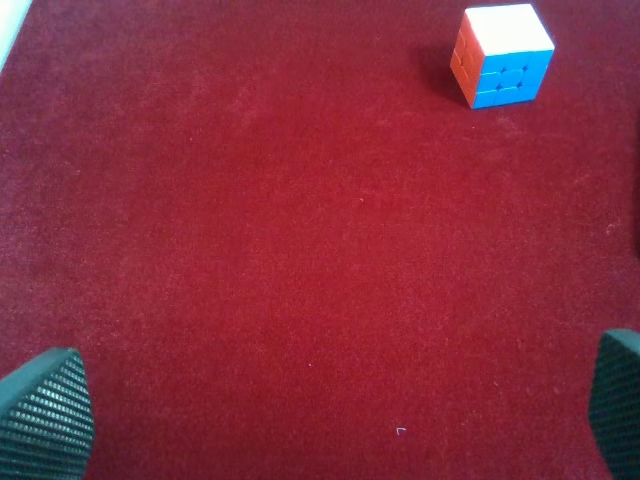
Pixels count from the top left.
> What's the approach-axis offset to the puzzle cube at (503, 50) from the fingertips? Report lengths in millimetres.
376 mm ahead.
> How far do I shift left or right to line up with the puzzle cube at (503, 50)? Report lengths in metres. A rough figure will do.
For the puzzle cube at (503, 50): 0.14 m to the right.
